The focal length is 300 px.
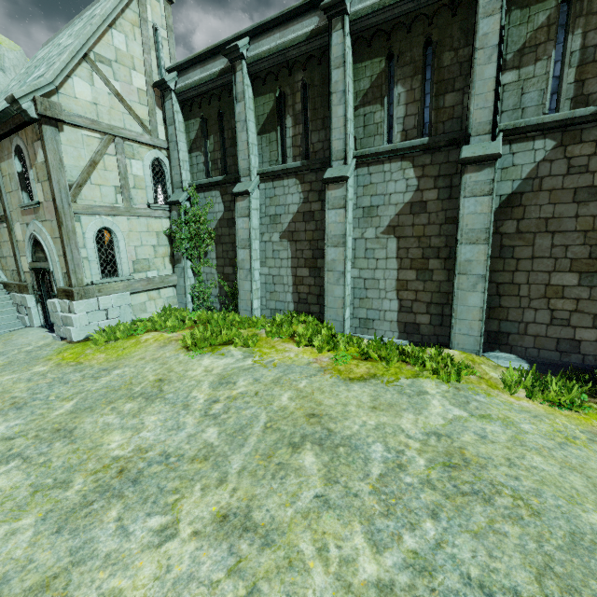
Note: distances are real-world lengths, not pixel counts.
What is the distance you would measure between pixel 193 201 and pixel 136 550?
11987mm

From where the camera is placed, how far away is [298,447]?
4344 millimetres

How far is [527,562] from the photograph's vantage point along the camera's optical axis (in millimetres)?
2703

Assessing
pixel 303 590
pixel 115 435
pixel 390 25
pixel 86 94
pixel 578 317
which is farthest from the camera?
pixel 86 94

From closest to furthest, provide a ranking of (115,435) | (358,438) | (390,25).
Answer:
(358,438)
(115,435)
(390,25)

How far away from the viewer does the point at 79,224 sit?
400 inches

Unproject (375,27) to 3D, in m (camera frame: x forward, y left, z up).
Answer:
(8.26, -2.13, 7.50)

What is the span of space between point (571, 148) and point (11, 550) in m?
11.8

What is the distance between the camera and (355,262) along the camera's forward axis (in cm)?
955

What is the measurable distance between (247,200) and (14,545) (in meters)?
9.84

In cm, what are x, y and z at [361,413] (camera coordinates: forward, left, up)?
(504, -106, -195)

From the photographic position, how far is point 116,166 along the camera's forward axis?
11.0 m

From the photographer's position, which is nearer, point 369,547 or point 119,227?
point 369,547

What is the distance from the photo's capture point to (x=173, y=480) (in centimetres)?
415

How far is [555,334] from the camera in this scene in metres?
7.21

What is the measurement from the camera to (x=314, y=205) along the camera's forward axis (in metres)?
10.1

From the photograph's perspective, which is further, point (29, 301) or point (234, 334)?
point (29, 301)

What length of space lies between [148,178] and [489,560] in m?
14.2

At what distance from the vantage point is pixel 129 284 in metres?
11.5

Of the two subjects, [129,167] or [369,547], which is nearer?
[369,547]

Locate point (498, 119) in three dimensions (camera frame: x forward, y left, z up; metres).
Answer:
(7.36, -4.93, 4.40)

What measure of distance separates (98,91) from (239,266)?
7.65 m

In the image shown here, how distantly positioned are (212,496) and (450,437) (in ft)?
11.2
